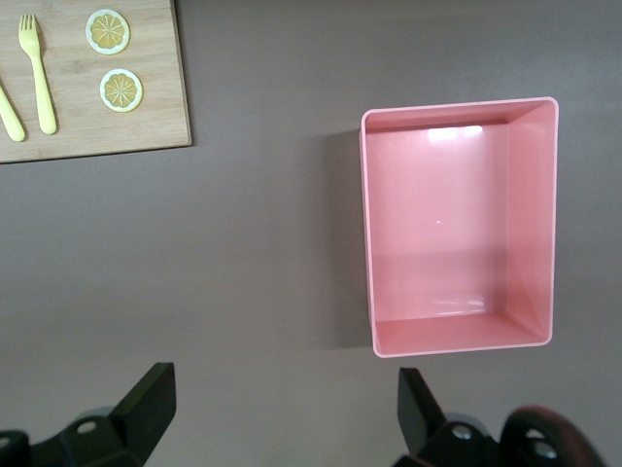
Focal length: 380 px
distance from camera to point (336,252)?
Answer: Roughly 23.0 inches.
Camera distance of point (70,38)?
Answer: Roughly 20.6 inches.
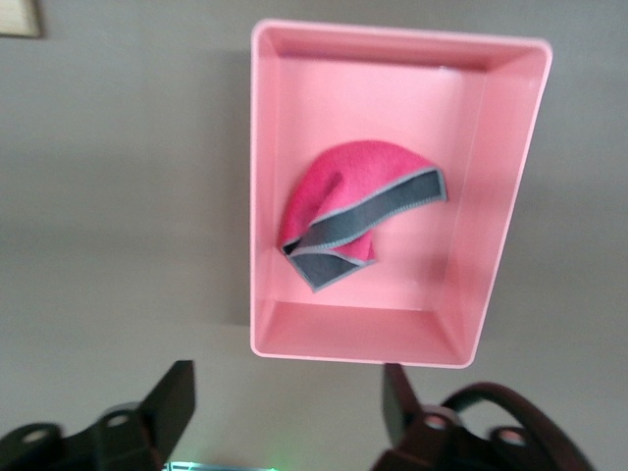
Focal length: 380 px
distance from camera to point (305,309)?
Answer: Roughly 19.3 inches.
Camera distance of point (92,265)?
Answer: Roughly 19.1 inches.
